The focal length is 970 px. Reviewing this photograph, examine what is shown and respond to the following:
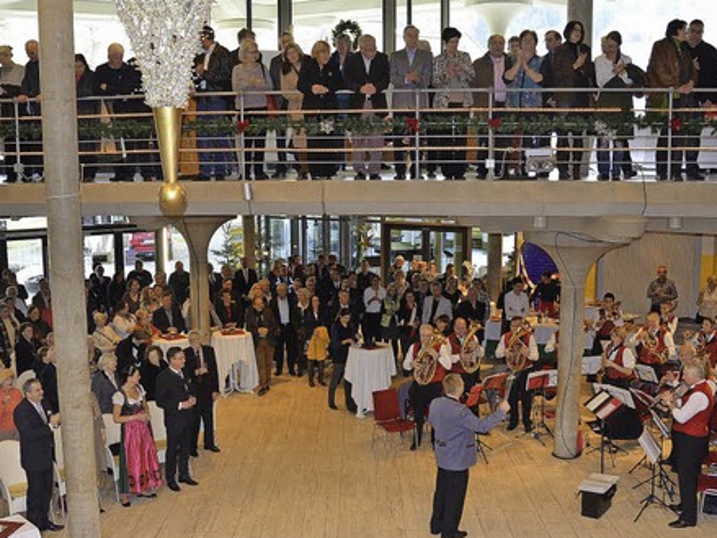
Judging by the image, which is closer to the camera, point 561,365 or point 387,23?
point 561,365

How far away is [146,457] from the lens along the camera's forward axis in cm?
1086

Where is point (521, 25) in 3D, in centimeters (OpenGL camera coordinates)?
(334, 498, -1997)

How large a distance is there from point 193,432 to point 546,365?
5.07m

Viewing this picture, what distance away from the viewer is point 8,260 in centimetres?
2227

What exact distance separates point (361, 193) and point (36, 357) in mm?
4438

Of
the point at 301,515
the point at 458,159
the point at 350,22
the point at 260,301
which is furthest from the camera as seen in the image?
the point at 350,22

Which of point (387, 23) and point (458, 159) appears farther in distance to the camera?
point (387, 23)

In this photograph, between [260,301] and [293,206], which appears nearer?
[293,206]

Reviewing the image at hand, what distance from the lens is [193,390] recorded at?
12.0 meters

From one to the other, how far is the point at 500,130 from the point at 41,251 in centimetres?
1452

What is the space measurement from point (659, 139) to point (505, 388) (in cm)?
387

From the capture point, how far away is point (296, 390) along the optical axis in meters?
15.6

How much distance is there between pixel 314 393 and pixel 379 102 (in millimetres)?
5258

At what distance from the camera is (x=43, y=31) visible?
773 centimetres

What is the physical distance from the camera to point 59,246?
26.3ft

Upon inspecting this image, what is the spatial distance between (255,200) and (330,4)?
393 inches

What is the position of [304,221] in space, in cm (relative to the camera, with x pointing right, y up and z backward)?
(-134, 117, -2397)

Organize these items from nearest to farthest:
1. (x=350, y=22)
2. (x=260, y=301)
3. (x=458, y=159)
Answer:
(x=458, y=159) < (x=260, y=301) < (x=350, y=22)

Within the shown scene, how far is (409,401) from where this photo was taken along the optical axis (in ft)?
42.2

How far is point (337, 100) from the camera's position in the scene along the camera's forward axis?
12156 mm

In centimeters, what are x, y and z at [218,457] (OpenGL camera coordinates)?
(-182, -243, -1246)

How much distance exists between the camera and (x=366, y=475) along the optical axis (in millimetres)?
11798
